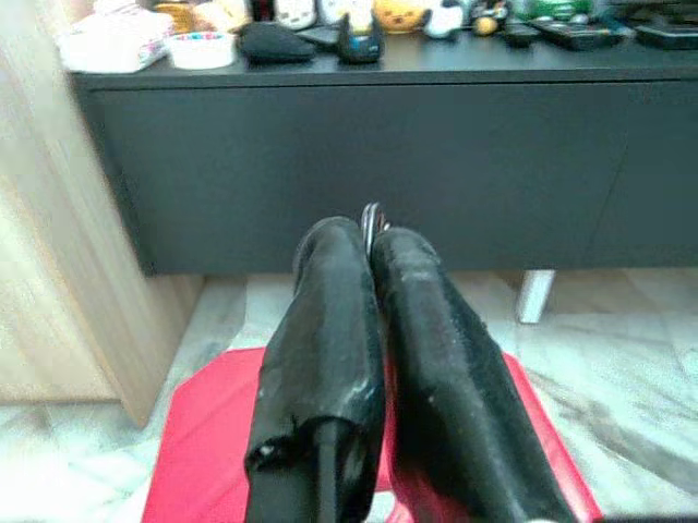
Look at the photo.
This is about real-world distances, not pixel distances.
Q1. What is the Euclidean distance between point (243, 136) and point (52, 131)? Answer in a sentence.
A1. The distance is about 235 mm.

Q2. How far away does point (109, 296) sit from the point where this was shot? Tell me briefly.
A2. Somewhere near 664 mm.

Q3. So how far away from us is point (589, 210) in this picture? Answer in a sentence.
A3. The depth is 695 mm.

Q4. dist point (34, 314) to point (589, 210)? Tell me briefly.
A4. Roughly 836 mm.

